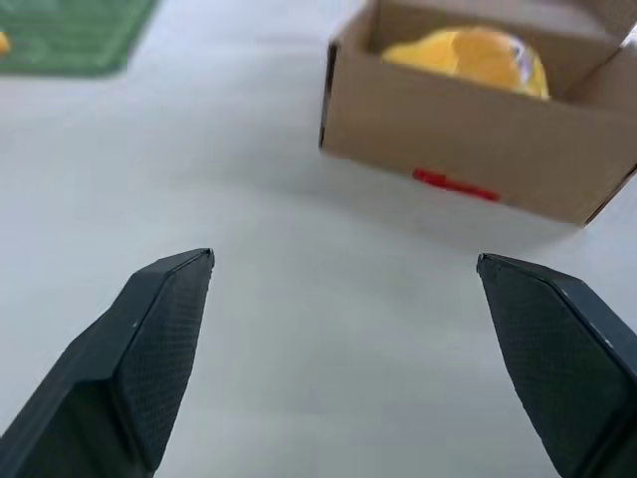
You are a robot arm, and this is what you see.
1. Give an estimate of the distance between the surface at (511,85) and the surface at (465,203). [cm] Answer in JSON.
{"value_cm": 6.8}
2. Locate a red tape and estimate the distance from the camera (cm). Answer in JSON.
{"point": [455, 185], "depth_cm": 21.9}
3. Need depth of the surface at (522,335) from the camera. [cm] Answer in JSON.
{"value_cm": 8.2}
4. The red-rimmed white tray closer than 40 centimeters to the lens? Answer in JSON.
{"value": null}
